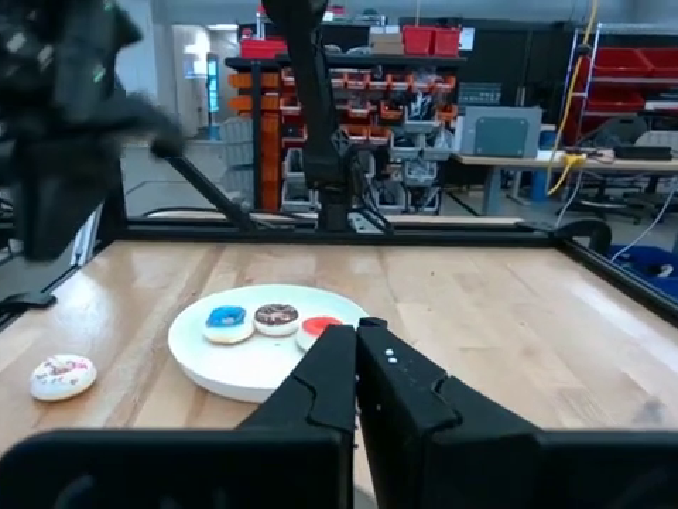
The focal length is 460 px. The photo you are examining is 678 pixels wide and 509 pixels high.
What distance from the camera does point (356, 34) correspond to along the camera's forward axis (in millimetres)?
2434

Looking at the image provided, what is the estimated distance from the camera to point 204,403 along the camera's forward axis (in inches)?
13.94

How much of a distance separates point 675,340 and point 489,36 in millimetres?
3540

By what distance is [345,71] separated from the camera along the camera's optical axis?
6.700 feet

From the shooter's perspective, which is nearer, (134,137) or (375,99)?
(134,137)

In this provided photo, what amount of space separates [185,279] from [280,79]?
76.68 inches

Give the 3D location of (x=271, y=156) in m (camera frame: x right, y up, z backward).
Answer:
(-0.358, 0.518, -2.401)

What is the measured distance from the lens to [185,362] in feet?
1.233

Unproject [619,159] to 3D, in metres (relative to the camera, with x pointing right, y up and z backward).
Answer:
(1.319, 0.450, -2.240)

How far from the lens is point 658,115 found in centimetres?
301.3

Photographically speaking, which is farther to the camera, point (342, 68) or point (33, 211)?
point (342, 68)

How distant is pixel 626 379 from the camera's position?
41.8cm

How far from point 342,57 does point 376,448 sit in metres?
2.100

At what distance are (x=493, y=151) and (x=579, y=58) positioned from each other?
1.784m

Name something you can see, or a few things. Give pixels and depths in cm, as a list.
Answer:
- white plate (201, 364): 38.7 cm

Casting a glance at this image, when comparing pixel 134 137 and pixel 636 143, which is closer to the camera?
pixel 134 137

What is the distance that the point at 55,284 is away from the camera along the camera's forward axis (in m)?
0.544

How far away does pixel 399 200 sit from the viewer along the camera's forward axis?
215.5 centimetres
